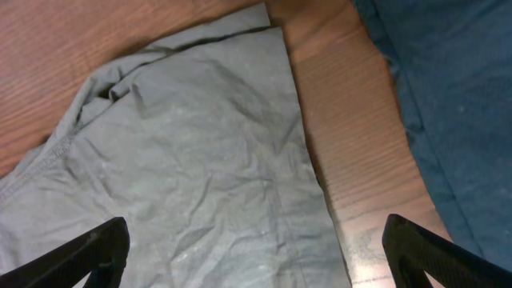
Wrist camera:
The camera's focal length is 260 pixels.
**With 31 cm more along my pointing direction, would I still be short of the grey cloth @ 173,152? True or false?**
false

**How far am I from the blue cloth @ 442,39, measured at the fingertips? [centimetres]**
23.1

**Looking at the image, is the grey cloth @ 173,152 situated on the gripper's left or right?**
left

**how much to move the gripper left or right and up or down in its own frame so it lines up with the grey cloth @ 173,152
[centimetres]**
left: 8.8, down: 5.5

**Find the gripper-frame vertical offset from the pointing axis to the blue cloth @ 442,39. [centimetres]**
up: 6.1

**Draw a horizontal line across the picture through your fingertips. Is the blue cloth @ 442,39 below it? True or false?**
false

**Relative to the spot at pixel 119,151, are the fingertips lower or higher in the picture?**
lower

